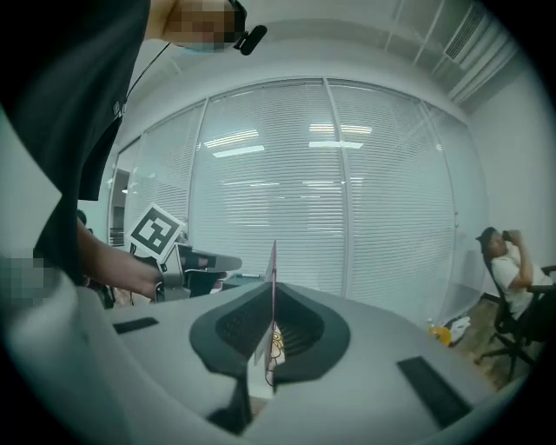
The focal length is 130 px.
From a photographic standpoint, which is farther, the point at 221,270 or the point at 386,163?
the point at 386,163

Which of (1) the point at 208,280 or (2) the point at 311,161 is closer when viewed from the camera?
(1) the point at 208,280

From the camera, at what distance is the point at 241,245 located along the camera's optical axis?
0.768 metres

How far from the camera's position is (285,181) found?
74.9 centimetres

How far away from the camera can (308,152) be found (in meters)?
0.736

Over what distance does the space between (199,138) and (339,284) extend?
1.444 m

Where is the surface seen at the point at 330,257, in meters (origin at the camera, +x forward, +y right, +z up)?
(0.691, 0.299, -0.216)

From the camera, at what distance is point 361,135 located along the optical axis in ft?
2.257

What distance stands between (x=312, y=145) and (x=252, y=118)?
49.3 centimetres

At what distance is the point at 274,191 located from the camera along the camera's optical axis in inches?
29.71

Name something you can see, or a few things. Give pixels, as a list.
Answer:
- card (273, 261)

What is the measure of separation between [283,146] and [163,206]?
1.042 metres

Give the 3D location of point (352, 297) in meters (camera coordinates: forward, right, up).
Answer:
(0.656, 0.450, -0.471)

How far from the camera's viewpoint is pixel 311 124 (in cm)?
74.3

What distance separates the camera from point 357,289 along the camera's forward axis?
0.654 meters

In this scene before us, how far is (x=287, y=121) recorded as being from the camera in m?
0.769

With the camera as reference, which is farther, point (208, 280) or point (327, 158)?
point (327, 158)

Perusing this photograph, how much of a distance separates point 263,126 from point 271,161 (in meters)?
0.291
